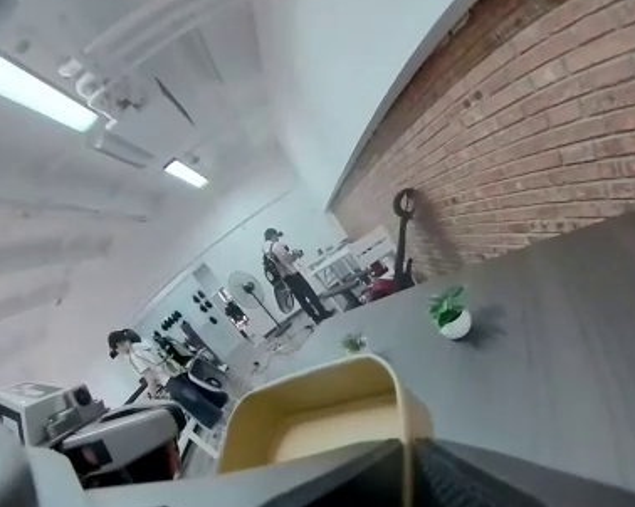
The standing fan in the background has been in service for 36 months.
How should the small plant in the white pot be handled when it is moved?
Grip the pot gently, keeping it upright.
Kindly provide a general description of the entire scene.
The photograph shows a tilted view of an indoor workspace with a white ceiling, bright rectangular lights and a brick wall. A grey surface in the foreground holds a yellow bin and small potted plants. In the background, two people wearing caps are present among various equipment, along with a standing fan.
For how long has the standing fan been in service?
The standing fan has been in service for 36 months.
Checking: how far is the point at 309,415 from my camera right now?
~16.5 centimeters
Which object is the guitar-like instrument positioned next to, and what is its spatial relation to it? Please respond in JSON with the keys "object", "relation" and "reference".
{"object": "guitar-like instrument", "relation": "next to", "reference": "brick wall"}
